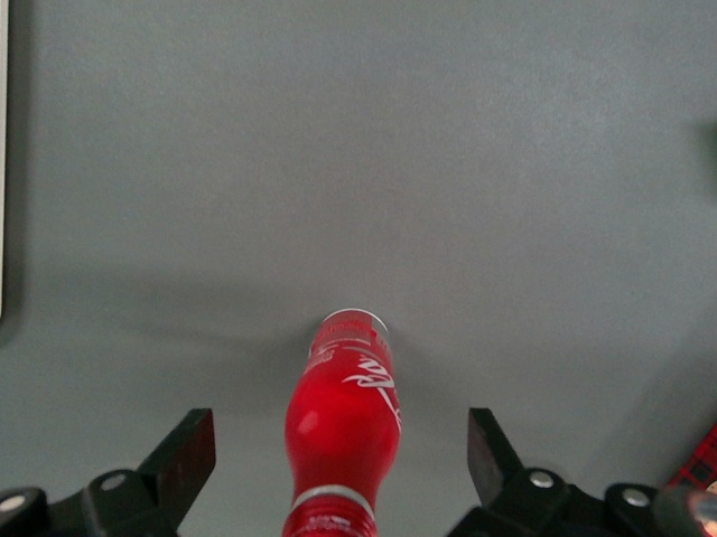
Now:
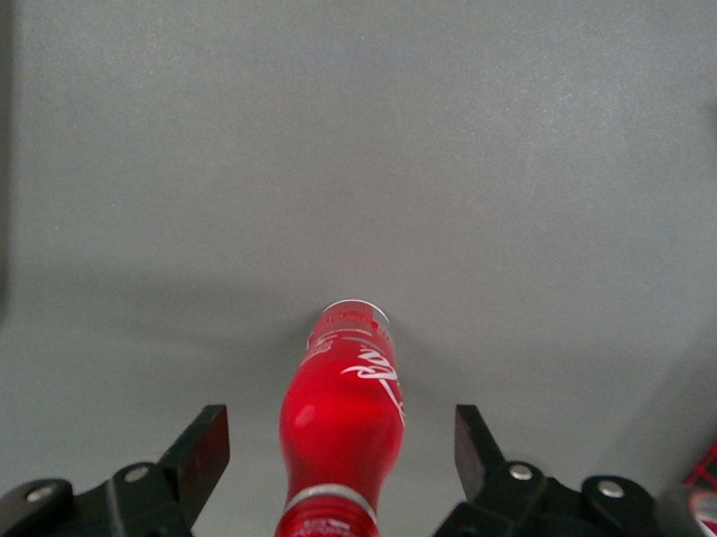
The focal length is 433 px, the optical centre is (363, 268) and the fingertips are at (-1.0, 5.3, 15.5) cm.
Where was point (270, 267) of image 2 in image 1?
[274, 277]
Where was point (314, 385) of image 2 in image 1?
[316, 393]
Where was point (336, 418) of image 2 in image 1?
[337, 425]
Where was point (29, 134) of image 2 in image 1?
[45, 150]
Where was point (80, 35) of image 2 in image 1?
[94, 57]
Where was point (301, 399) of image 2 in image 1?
[305, 406]
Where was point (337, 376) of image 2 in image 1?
[338, 385]
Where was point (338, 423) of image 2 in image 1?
[339, 428]
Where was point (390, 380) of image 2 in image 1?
[387, 388]
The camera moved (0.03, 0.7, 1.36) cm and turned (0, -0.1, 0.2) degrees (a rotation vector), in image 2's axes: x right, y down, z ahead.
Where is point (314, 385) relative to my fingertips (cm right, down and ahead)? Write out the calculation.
In image 1: (316, 393)
Lens distortion: small
With the camera's turn undone = (316, 393) rotated by (0, 0.1, -0.2) degrees = (317, 393)
Disparity in y = 393 - 385 = 8 px, too small to triangulate
Depth by eye ~ 17.1 cm
Right of the camera = (x - centre x) * depth / focal length = (314 - 363) * 17.1 / 433 = -1.9 cm
Down from the camera = (y - centre y) * depth / focal length = (385 - 268) * 17.1 / 433 = 4.6 cm
From the fingertips = (right, down, depth) - fingertips = (-1.9, 4.6, 17.1) - (-1.0, 5.3, 15.5) = (-0.9, -0.7, 1.6) cm
Between the fingers? no
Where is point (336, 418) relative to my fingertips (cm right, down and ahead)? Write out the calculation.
In image 1: (337, 425)
Lens distortion: small
With the camera's turn undone = (337, 425) rotated by (0, 0.1, -0.2) degrees = (338, 425)
Disparity in y = 425 - 418 = 7 px, too small to triangulate
Depth by eye ~ 15.6 cm
Right of the camera = (x - centre x) * depth / focal length = (336 - 363) * 15.6 / 433 = -1.0 cm
Down from the camera = (y - centre y) * depth / focal length = (418 - 268) * 15.6 / 433 = 5.4 cm
From the fingertips = (right, down, depth) - fingertips = (-1.0, 5.4, 15.6) - (-1.0, 5.3, 15.5) = (0.0, 0.1, 0.1) cm
Between the fingers? yes
